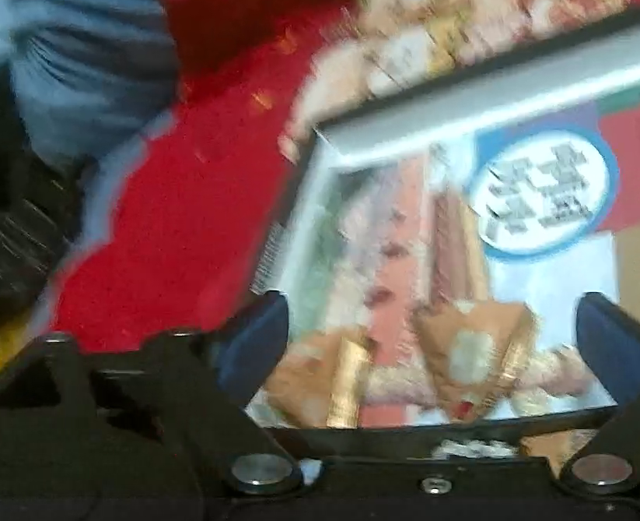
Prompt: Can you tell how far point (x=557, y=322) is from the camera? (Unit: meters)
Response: 0.223 meters

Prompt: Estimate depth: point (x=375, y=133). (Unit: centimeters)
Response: 36.8 centimeters

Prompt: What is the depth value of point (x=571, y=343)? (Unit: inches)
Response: 8.5 inches

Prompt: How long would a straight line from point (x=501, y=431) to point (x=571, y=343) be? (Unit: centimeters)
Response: 5.7 centimeters

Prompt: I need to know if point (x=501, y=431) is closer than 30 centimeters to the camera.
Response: yes

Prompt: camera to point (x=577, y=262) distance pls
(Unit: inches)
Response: 9.2 inches

